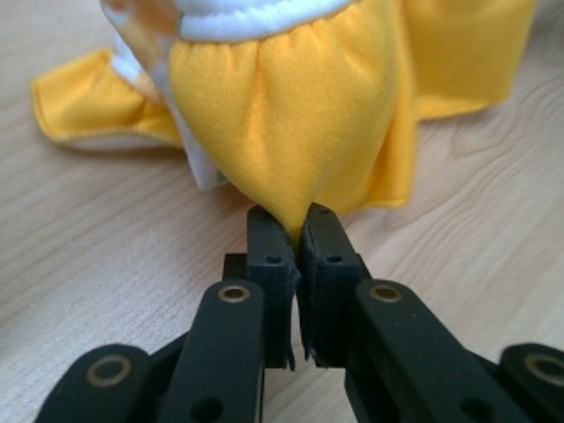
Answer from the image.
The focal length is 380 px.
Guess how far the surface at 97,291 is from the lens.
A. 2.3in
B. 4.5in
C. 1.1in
B
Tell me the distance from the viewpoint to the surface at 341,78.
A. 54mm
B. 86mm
B
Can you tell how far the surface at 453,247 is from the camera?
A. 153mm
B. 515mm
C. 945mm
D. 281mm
A
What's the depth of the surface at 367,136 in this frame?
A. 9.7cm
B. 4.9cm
A
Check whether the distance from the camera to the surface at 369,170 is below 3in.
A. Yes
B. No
B
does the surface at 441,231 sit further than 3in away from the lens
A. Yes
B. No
A
